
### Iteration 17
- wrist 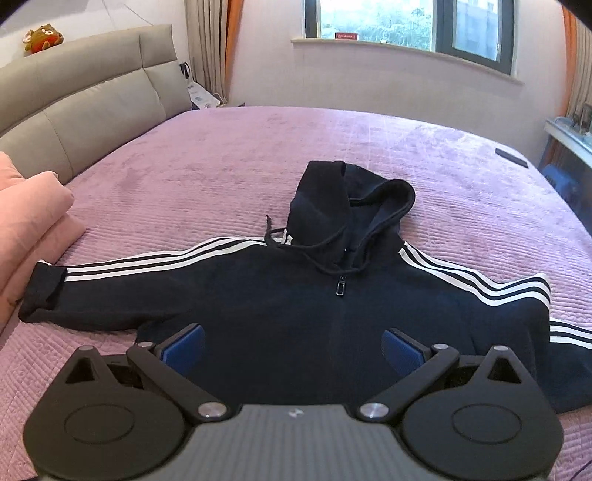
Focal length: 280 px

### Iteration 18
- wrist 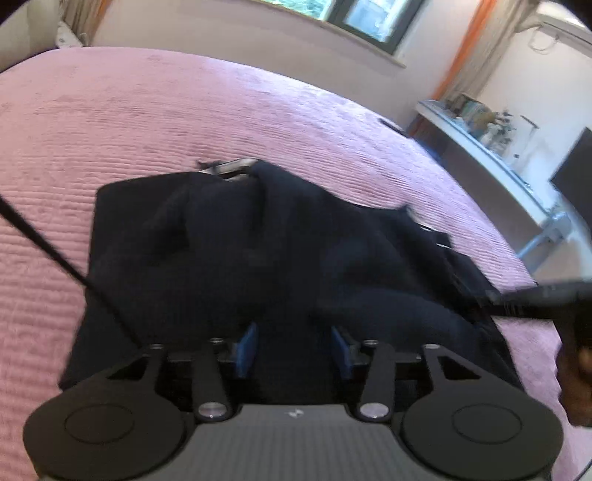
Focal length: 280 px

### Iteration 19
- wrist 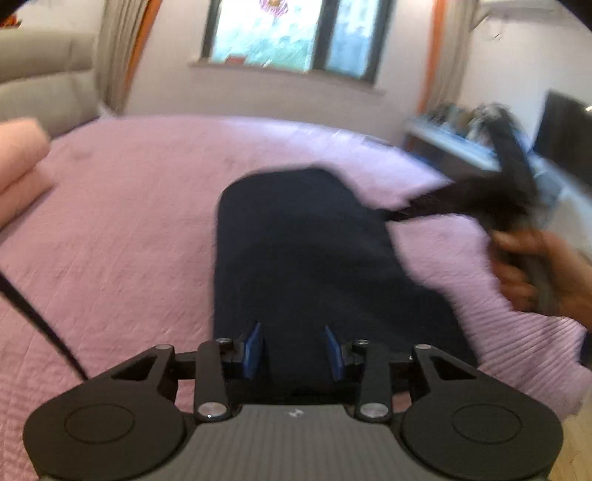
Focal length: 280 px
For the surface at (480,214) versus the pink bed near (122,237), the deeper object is the pink bed near (122,237).
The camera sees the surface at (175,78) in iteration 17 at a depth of 124.7 centimetres.
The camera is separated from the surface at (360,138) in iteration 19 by 154.2 centimetres.
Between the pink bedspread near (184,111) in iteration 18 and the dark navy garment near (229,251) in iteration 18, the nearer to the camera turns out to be the dark navy garment.
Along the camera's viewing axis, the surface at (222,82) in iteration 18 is 59.9 centimetres out.
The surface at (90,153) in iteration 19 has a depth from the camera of 66.0 centimetres.
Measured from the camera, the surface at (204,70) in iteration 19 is 169.1 centimetres away.
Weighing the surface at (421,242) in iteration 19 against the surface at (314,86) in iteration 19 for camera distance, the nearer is the surface at (421,242) in iteration 19.
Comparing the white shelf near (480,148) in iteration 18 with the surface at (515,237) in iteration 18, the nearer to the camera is the white shelf near (480,148) in iteration 18.
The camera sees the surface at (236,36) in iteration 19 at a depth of 163.5 centimetres.
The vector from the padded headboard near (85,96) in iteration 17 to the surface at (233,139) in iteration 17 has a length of 76.0 centimetres.
